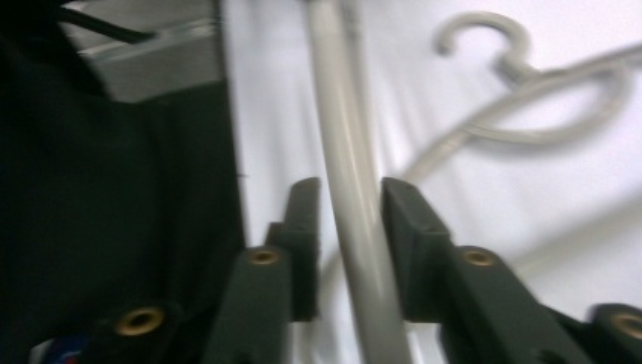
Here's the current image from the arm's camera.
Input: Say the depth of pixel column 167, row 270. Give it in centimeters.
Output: 27.4 centimeters.
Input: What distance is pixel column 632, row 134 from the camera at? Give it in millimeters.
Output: 208 millimeters.
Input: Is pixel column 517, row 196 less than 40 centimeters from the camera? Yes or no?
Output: Yes.
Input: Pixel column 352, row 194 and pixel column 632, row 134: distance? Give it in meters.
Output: 0.218 meters.
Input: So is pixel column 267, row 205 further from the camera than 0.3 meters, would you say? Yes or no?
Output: No.
